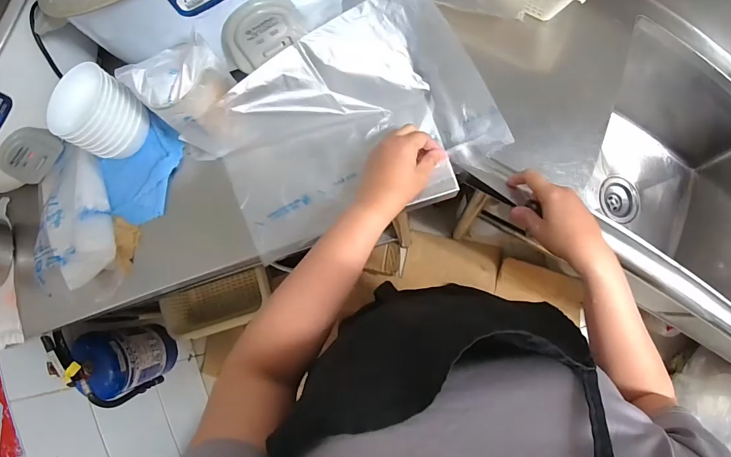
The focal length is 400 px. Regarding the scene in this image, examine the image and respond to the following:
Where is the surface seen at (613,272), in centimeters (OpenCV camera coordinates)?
(24.7, 4.2, 34.5)

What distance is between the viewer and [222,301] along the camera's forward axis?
113.2cm

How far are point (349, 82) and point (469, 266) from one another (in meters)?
0.950

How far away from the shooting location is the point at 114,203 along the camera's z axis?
0.537 m

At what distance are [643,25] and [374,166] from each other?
2.101 feet

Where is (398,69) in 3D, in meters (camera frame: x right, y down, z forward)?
(0.040, -0.202, 0.481)

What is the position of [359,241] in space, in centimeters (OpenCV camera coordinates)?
(-0.6, 1.3, 40.2)

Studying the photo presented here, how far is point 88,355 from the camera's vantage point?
671 millimetres

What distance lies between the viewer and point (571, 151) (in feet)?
1.701

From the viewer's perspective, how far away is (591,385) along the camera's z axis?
21.5 centimetres

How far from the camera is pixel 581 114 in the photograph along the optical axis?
1.717 feet

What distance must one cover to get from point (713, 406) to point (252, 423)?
1285 millimetres

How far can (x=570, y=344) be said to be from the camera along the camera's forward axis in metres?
0.256

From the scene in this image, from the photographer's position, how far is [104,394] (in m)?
0.659

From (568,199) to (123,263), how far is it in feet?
1.936

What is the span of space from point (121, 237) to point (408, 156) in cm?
42.4

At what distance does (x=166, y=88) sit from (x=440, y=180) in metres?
0.339

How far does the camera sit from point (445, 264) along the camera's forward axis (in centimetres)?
129.4
